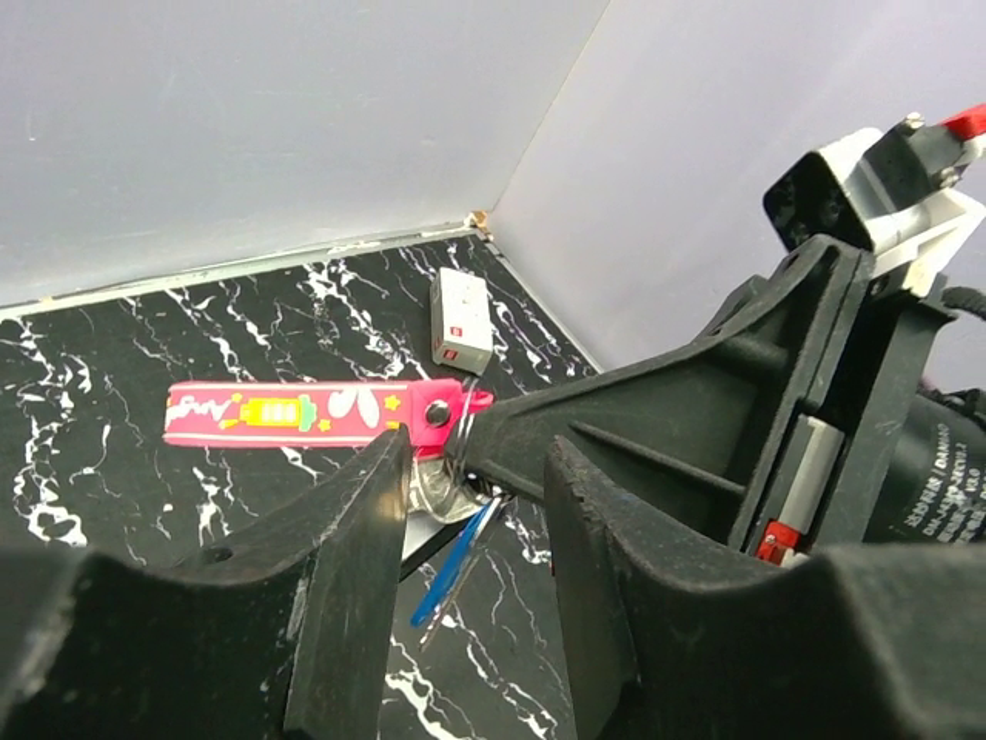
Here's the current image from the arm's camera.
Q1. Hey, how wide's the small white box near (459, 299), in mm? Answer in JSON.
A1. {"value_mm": 60}

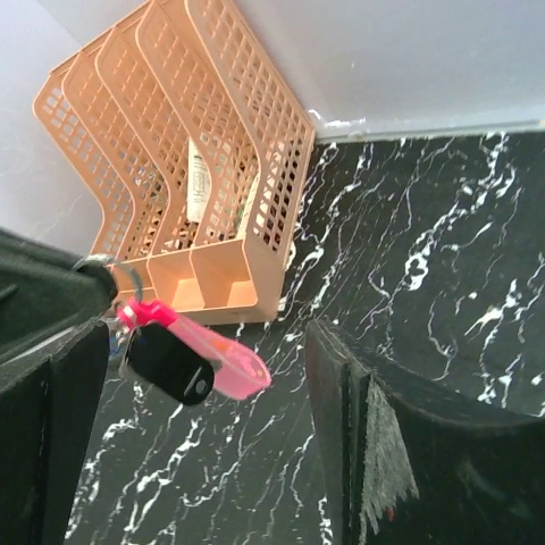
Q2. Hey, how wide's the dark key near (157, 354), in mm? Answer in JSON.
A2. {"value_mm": 20}

